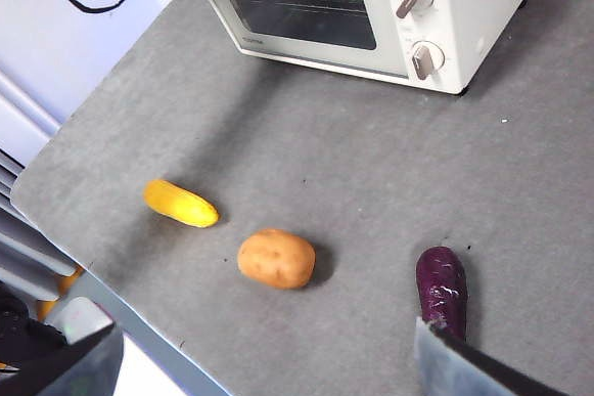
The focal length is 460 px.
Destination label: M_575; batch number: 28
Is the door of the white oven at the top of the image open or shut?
The oven door is shut.

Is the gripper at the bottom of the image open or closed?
It is open.

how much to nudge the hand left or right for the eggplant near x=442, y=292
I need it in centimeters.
right by 14.6

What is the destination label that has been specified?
M_575

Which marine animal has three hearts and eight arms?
The octopus.

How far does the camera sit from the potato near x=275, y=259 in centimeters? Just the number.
47.5

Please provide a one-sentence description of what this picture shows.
The picture shows a grey tabletop holding a yellow vegetable-like item, a potato, a purple eggplant and a white toaster oven, with parts of a gripper visible along the bottom edge.

